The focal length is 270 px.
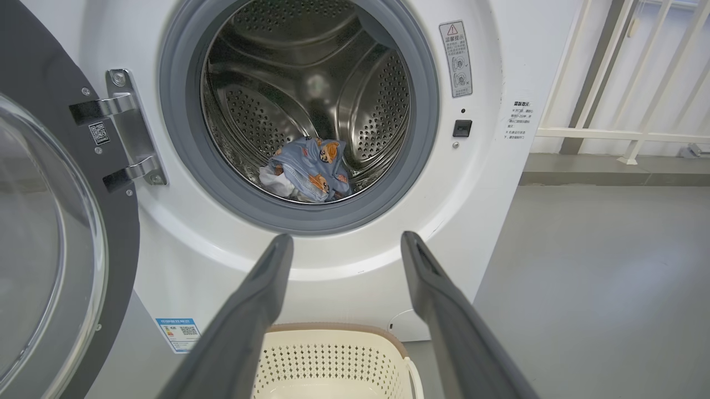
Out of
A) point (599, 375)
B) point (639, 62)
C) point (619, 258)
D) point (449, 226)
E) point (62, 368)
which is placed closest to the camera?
point (62, 368)

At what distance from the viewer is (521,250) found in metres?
0.814

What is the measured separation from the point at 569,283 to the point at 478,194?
0.570 m

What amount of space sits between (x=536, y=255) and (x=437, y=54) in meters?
0.746

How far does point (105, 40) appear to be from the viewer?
0.259 m

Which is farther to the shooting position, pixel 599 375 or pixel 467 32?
pixel 599 375

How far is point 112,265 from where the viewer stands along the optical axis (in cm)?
27.1

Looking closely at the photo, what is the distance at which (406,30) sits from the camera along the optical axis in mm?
284

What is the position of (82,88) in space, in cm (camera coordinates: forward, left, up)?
(23.8, 25.2, 9.6)

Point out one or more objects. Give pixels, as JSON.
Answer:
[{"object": "steel drum", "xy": [299, 111]}]

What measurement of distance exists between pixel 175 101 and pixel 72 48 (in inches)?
4.04

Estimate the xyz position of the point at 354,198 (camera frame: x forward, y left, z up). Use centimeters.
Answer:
(41.7, -0.1, -0.9)

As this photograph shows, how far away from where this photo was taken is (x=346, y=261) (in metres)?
0.432

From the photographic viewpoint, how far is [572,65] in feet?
3.654

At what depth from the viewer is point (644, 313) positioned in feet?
1.998

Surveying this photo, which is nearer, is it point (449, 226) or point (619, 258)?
point (449, 226)

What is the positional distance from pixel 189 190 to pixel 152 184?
4.3 cm

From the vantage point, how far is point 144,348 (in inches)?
20.63
